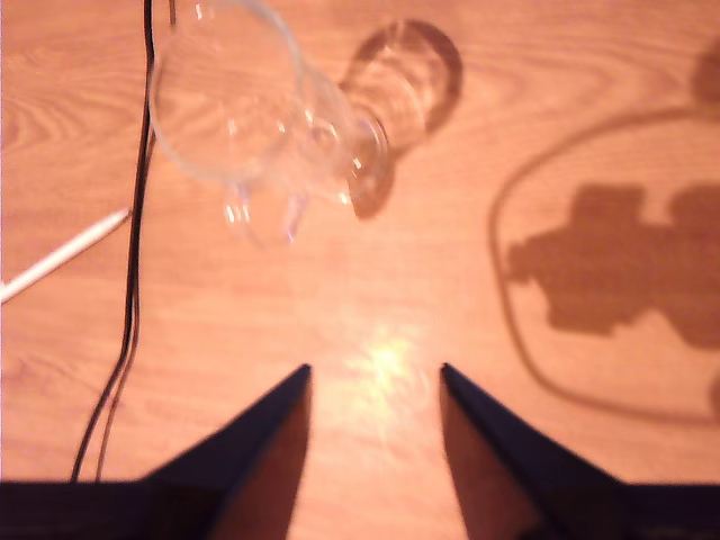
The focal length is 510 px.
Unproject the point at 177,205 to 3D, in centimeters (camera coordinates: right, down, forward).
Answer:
(-11.9, -4.1, 32.3)

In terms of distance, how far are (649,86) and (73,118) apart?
348 millimetres

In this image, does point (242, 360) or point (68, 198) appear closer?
point (242, 360)

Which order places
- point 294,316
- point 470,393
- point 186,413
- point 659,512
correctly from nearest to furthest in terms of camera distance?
point 659,512 < point 470,393 < point 294,316 < point 186,413

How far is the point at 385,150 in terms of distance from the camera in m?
0.28

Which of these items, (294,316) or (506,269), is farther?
(294,316)

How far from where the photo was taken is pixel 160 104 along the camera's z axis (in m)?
0.33

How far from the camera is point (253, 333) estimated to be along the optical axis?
0.31 meters

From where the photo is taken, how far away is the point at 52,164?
0.35 meters

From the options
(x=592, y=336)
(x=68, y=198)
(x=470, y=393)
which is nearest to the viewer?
(x=470, y=393)

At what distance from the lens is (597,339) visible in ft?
0.80

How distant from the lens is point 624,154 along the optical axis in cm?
24.1

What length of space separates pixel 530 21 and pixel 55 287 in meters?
0.34

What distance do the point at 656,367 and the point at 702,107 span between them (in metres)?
0.12

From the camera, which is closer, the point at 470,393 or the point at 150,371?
the point at 470,393

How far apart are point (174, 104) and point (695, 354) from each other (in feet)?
1.04

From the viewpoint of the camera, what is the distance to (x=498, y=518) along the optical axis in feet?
0.30

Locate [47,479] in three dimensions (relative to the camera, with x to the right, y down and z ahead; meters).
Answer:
(-0.223, 0.147, 0.359)

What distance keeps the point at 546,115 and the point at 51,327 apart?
34.4 cm

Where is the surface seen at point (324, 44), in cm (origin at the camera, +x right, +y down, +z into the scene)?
(-2.4, -12.8, 29.1)

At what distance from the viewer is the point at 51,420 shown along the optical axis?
14.08 inches

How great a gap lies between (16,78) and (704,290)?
0.45 meters

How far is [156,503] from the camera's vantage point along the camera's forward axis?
56 millimetres
